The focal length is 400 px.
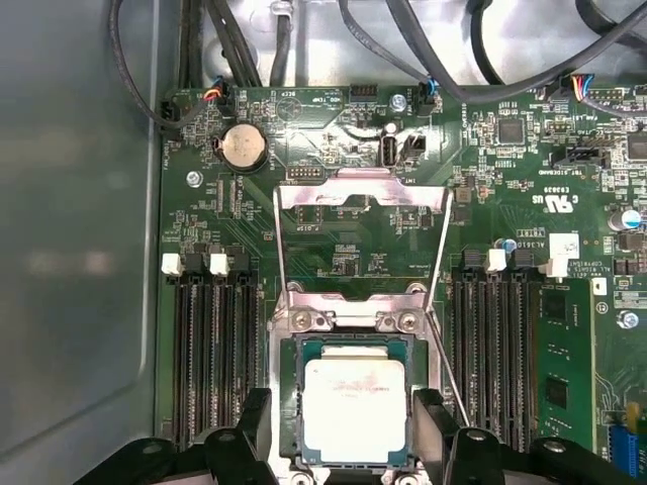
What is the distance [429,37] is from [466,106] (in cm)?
4.6

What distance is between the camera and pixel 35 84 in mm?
111

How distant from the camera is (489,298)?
174 mm

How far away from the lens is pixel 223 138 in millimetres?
182

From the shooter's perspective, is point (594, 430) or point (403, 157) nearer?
point (594, 430)

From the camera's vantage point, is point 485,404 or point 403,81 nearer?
point 485,404

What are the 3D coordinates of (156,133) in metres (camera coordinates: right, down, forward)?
(-0.076, -0.052, 0.185)

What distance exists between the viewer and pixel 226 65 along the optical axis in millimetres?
205

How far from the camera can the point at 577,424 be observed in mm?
147

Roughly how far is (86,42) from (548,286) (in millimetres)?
195

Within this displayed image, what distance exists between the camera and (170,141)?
18.9 cm

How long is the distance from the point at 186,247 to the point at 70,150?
2.67 inches

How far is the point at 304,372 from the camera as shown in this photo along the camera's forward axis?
17.2 cm

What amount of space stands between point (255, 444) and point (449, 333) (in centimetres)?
10.2

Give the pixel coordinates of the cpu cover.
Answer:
[361, 191]

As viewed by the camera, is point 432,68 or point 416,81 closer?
point 432,68

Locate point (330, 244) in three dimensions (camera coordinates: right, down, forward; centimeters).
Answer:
(0.4, -0.1, 18.2)

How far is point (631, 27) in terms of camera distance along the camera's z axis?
0.17m
